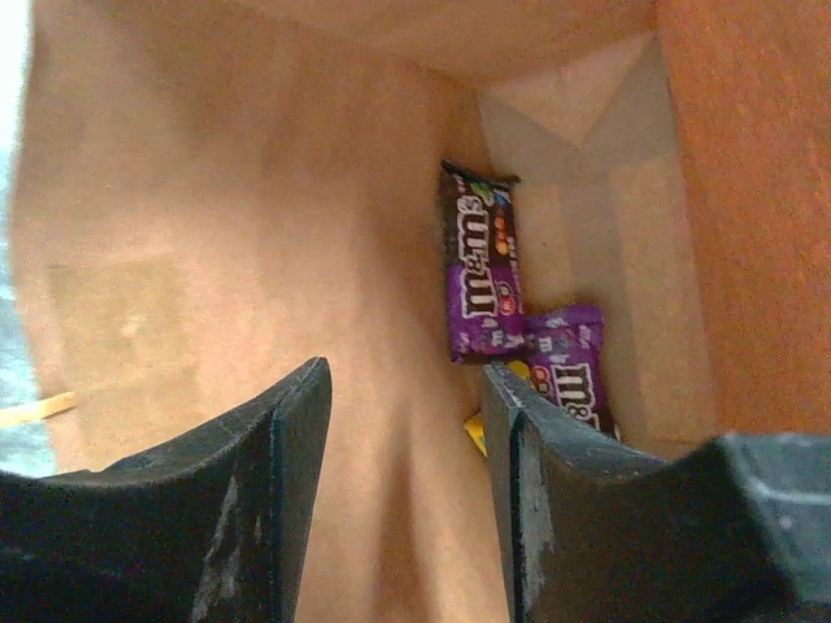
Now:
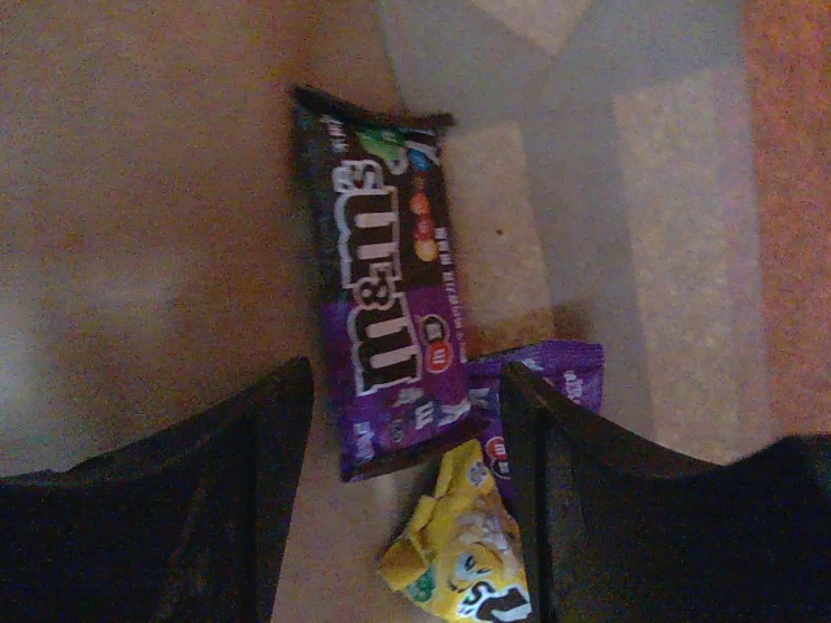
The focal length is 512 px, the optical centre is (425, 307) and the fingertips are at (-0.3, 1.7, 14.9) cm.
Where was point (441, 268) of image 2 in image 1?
[510, 258]
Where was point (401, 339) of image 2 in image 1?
[487, 291]
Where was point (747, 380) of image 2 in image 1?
[693, 341]
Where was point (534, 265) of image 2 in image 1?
[564, 262]
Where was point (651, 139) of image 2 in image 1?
[632, 192]
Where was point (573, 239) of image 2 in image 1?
[587, 249]
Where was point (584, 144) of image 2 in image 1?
[593, 196]
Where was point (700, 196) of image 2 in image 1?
[660, 226]
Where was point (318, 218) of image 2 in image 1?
[447, 223]
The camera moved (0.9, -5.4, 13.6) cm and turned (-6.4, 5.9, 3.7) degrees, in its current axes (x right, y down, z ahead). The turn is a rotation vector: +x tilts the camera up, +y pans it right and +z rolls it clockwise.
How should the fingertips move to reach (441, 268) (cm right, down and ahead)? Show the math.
Same point in image 1: (510, 258)
Lens distortion: small
Corrected for the turn = (510, 258) rotated by (6.4, -5.9, -3.7) degrees = (452, 197)
Shift in y = 197 - 268 = -71 px
Pixels from centre = 197 - 307 = -110 px
Depth = (focal length · move down - pixels from centre · move ahead) / shift = (512 · (-5.4) - (-110) · 13.6) / (-71) = (-2764.8 - (-1496)) / (-71) = -1268.8 / (-71) = 17.9 cm
Right of the camera = (x - centre x) · depth / focal length = (441 - 425) · 17.9 / 512 = 0.6 cm
Down from the camera = (y - centre y) · depth / focal length = (268 - 307) · 17.9 / 512 = -1.4 cm
Offset = (right, down, depth) - fingertips = (0.6, -1.4, 17.9) - (-0.3, 1.7, 14.9) = (0.9, -3.1, 3.0) cm
Between the fingers? no
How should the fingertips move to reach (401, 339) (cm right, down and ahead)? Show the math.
Same point in image 1: (487, 291)
Lens distortion: small
Corrected for the turn = (487, 291) rotated by (6.4, -5.9, -3.7) degrees = (431, 231)
Shift in y = 231 - 339 = -108 px
Pixels from centre = 231 - 307 = -76 px
Depth = (focal length · move down - pixels from centre · move ahead) / shift = (512 · (-5.4) - (-76) · 13.6) / (-108) = (-2764.8 - (-1033.6)) / (-108) = -1731.2 / (-108) = 16.0 cm
Right of the camera = (x - centre x) · depth / focal length = (401 - 425) · 16.0 / 512 = -0.8 cm
Down from the camera = (y - centre y) · depth / focal length = (339 - 307) · 16.0 / 512 = 1.0 cm
Offset = (right, down, depth) - fingertips = (-0.8, 1.0, 16.0) - (-0.3, 1.7, 14.9) = (-0.5, -0.7, 1.1) cm
Between the fingers? maybe
